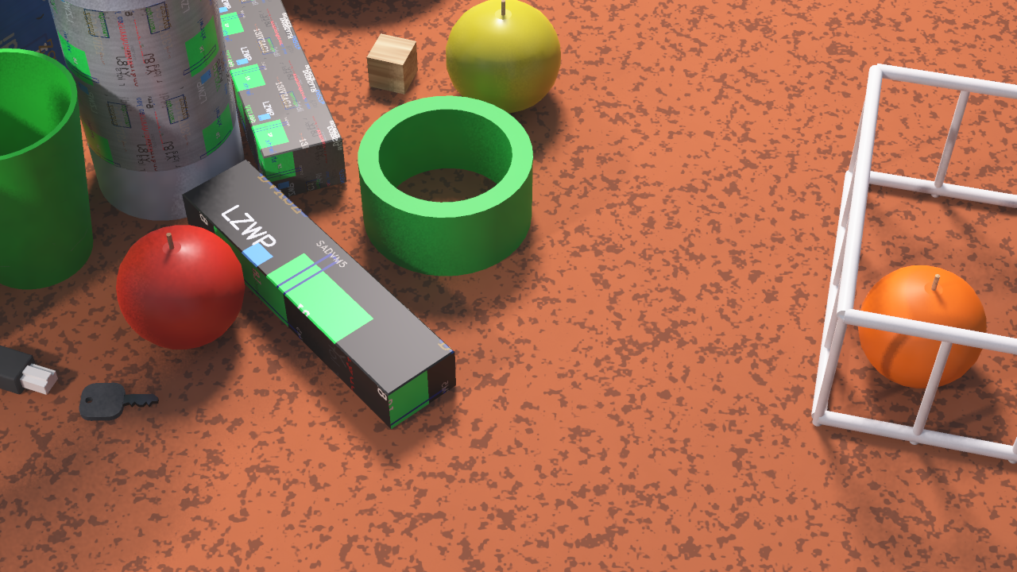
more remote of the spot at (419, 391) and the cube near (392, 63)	The cube near (392, 63)
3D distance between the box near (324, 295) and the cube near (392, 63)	19.9 cm
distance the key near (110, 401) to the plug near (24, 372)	4.8 cm
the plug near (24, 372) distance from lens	82.7 cm
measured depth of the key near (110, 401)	82.6 cm
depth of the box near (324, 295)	84.0 cm
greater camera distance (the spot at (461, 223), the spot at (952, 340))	The spot at (461, 223)
